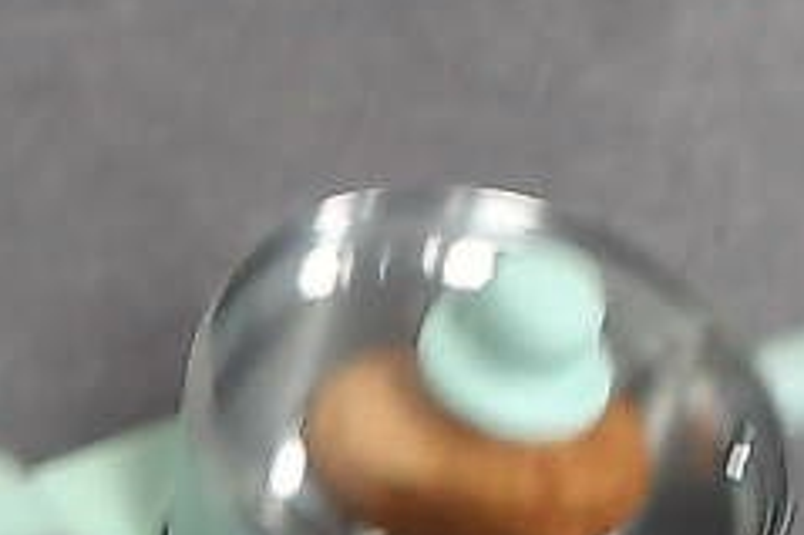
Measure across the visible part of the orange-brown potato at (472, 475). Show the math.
Physical size ≈ 9.4 cm
Edge pixels: (305, 443), (641, 509)
Apparent size = √((641 − 305)² + (509 − 443)²) = 342 px
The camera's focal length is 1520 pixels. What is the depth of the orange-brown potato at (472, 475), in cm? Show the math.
Distance from the camera = focal length × physical size / apparent size = 1520 × 9.4 / 342 = 41.8 cm
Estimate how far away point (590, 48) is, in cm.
76.7
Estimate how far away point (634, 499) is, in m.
0.416
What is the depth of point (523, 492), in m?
0.393
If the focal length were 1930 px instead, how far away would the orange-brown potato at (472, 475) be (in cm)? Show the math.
Distance from the camera = focal length × physical size / apparent size = 1930 × 9.4 / 342 = 53.0 cm
